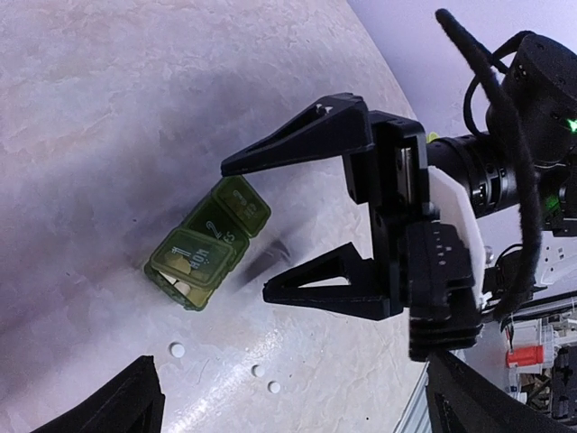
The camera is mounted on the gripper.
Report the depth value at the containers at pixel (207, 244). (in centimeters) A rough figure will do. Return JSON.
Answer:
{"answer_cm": 16}
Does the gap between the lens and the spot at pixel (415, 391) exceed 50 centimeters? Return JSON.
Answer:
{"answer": false}
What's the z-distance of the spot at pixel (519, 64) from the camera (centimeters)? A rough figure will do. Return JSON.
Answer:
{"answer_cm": 12}
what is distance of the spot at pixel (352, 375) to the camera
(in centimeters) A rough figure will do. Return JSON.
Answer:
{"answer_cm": 26}
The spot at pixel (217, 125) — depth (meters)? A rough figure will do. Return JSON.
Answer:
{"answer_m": 0.24}
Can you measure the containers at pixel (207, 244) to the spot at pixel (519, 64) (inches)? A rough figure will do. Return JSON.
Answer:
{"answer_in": 7}
